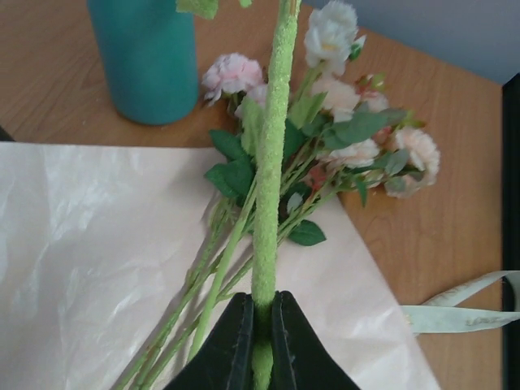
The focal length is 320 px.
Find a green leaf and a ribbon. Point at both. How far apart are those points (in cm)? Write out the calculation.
Green leaf: pixel (307, 235), depth ≈ 31.0 cm
Ribbon: pixel (437, 316), depth ≈ 29.2 cm
Gap across the image ≈ 13.9 cm
Depth gap = 31.0 - 29.2 = 1.8 cm
Distance = √(gap across the image² + depth gap²) = √(13.9² + 1.8²) = 14.0 cm
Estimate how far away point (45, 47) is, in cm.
38.9
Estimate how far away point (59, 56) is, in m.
0.39
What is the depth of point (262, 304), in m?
0.08
